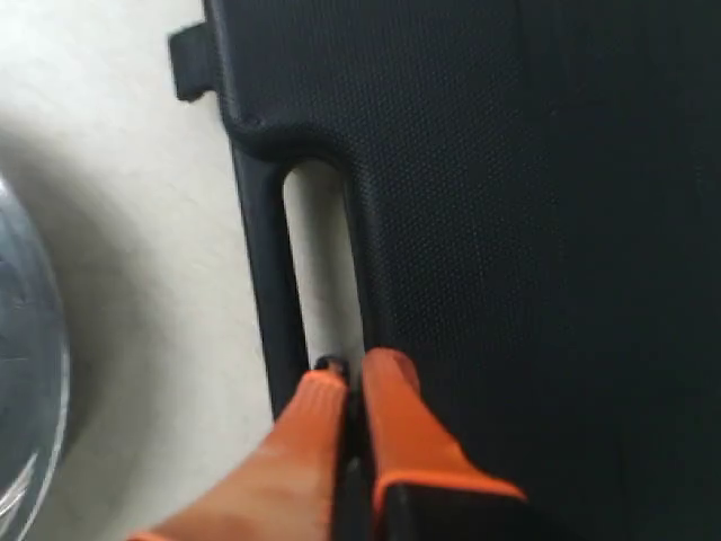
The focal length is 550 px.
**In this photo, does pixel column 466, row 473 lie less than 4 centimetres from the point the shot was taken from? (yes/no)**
no

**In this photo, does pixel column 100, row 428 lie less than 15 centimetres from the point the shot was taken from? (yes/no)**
no

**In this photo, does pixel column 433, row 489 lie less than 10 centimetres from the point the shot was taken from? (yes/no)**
yes

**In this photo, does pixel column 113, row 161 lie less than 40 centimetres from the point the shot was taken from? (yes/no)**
yes

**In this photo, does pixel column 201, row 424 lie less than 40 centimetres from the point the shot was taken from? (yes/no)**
yes

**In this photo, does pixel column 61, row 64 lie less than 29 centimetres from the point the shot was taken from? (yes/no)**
yes

